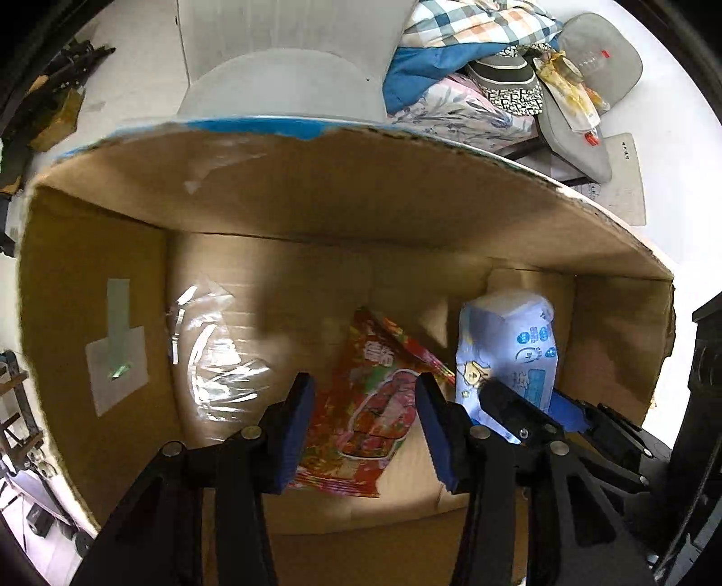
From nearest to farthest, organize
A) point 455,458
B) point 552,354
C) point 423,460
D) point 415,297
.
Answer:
point 455,458 < point 552,354 < point 415,297 < point 423,460

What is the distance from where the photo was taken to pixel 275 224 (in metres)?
0.112

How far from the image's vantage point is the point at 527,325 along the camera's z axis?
0.120 metres

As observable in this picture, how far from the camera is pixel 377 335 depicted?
0.425ft

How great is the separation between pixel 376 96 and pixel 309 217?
1.546 feet

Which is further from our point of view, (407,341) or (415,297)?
(415,297)

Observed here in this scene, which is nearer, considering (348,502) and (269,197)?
(269,197)

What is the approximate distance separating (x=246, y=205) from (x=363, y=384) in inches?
3.61

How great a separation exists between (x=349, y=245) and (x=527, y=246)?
0.095 m

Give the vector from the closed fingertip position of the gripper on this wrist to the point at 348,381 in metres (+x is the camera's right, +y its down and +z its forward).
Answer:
(-0.007, 0.002, 0.001)

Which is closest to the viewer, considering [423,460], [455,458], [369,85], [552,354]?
[455,458]

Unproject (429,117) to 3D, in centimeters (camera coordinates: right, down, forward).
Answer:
(18.6, -53.2, 63.0)

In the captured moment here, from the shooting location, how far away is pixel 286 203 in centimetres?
8.2

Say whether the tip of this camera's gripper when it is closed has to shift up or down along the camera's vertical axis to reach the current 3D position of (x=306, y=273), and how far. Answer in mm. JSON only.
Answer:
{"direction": "up", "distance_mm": 52}

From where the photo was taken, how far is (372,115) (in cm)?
41.3

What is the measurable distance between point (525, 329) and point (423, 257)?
0.234 feet

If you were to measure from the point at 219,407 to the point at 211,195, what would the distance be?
12.5 cm

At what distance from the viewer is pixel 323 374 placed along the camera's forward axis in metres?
0.155

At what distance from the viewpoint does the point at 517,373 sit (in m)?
0.124

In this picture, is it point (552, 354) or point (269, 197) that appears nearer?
point (269, 197)

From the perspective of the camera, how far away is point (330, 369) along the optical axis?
15.5cm

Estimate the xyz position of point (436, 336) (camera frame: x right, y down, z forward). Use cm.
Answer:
(4.6, 1.9, 16.8)

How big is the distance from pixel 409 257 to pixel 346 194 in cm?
8.6

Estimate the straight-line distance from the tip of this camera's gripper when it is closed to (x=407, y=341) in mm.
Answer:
29

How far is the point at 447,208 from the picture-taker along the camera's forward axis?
0.273 ft

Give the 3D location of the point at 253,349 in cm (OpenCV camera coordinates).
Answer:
(-6.0, 2.3, 14.3)

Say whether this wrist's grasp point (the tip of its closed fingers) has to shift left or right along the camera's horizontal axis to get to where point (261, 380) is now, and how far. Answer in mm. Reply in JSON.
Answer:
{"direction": "left", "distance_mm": 58}
